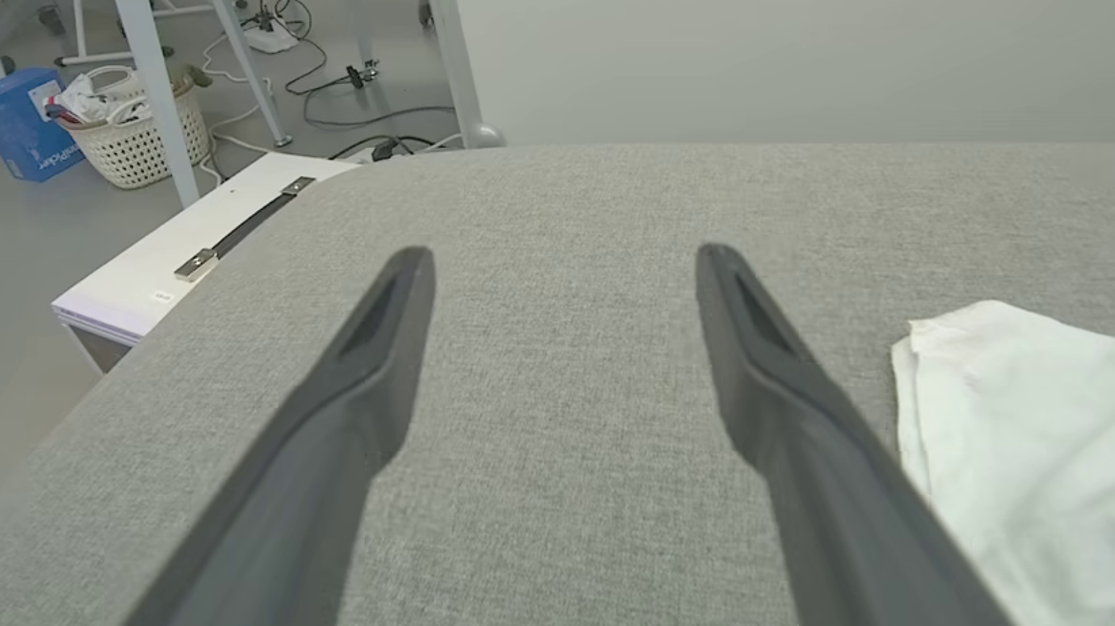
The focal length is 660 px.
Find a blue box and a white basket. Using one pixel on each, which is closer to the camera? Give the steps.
Blue box: pixel (34, 145), depth ≈ 135.2 cm
White basket: pixel (125, 152), depth ≈ 121.5 cm
Compare the depths: 121.5 < 135.2
Closer to the camera: white basket
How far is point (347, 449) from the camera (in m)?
0.07
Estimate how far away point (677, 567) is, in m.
0.18
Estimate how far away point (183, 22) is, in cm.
228.2
